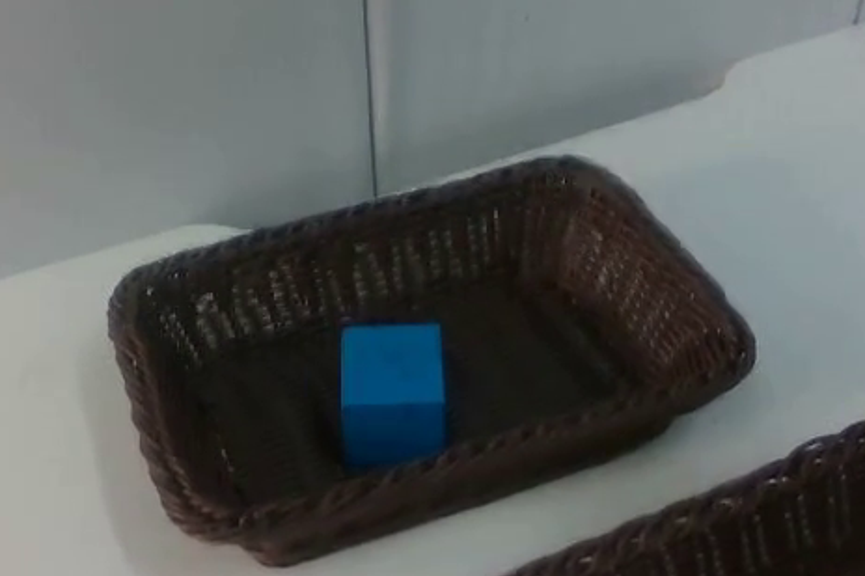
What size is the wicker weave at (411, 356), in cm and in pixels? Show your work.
True span ≈ 29.2 cm
Edge pixels: (142, 437), (699, 270)
Apparent span = √((699 - 142)² + (437 - 270)²) = 581 px
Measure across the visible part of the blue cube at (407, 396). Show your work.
True span ≈ 4.8 cm
Edge pixels: (342, 396), (444, 396)
Apparent span = 444 - 342 = 102 px
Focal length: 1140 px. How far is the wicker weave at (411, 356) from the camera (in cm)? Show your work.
Distance = focal length · true span / apparent span = 1140 · 29.2 / 581 = 57.3 cm
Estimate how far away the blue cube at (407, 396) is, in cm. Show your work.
Distance = focal length · true span / apparent span = 1140 · 4.8 / 102 = 53.6 cm
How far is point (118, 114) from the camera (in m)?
0.674
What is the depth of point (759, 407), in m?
0.613
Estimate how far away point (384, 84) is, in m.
0.739
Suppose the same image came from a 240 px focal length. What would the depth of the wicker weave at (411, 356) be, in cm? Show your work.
Distance = focal length · true span / apparent span = 240 · 29.2 / 581 = 12.1 cm
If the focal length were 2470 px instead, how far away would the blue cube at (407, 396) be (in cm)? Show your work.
Distance = focal length · true span / apparent span = 2470 · 4.8 / 102 = 116.2 cm
